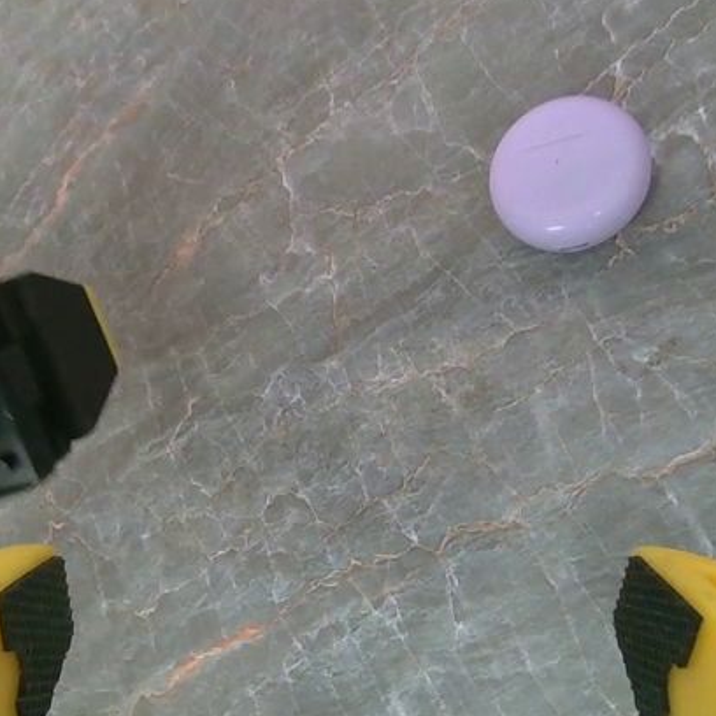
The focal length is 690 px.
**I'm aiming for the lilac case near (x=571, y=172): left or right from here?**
Right.

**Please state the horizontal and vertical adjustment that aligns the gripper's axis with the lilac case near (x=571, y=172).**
It's 6.9 centimetres to the right and 2.2 centimetres up in the gripper's frame.

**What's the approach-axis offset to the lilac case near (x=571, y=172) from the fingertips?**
Looks like 13.7 centimetres.

